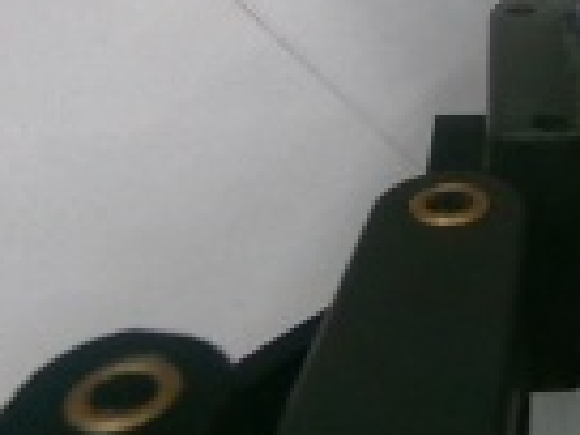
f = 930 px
Which of these two is further from the camera: the spot at pixel (360, 164), the spot at pixel (91, 23)? the spot at pixel (91, 23)
For this image, determine the depth of the spot at pixel (142, 31). 13.1 centimetres
Compute the depth of the spot at pixel (53, 121) in camera coordinates. 13.1 centimetres
Camera distance of the spot at pixel (275, 14)? 12.5 centimetres
How distant is the spot at pixel (275, 14) from the spot at pixel (91, 228)? 3.5 centimetres
Taking depth into account, what's the distance between the spot at pixel (53, 121) and the spot at pixel (91, 23)? 1.5 centimetres
Checking: how far is the spot at pixel (334, 6) from the spot at pixel (142, 31)? 2.6 centimetres
I want to know how far the spot at pixel (334, 6) is from the camera. 12.2 centimetres
